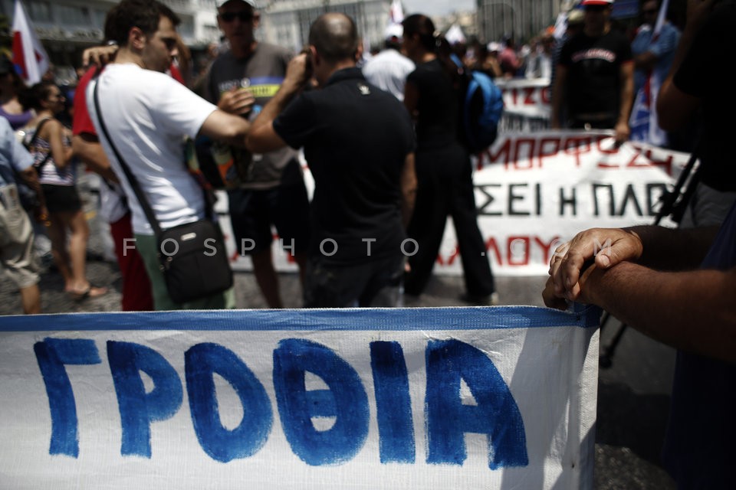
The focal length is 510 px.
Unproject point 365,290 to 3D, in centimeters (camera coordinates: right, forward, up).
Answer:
(-1, 250, -22)

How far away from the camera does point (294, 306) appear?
147 inches

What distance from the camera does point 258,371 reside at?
4.68 feet

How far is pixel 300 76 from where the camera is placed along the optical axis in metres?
2.42

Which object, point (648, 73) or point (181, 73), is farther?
point (648, 73)

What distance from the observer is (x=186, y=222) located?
2.23 m

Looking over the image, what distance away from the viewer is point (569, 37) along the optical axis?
470cm

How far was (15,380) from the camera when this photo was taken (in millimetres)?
1572

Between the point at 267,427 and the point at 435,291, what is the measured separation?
106 inches

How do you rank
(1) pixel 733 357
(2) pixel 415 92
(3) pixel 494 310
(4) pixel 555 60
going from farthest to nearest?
(4) pixel 555 60 > (2) pixel 415 92 > (3) pixel 494 310 > (1) pixel 733 357

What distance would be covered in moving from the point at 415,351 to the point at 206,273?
118 centimetres

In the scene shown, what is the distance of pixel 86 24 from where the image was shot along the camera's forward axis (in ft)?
154

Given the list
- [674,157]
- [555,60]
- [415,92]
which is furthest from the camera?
[555,60]

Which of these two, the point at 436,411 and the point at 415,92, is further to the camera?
the point at 415,92

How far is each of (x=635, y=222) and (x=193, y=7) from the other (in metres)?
67.7

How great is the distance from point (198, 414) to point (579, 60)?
4.38 metres

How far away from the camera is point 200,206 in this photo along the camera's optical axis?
233cm

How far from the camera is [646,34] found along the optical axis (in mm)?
6941

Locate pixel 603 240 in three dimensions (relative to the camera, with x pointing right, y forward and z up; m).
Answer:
(0.50, 1.09, 0.01)

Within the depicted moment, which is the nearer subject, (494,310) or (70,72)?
(494,310)

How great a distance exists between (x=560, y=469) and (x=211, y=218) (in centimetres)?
181

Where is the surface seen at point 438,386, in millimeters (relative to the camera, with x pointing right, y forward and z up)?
(187, 1343, -373)

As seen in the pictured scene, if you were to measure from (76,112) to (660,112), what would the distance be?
2707mm
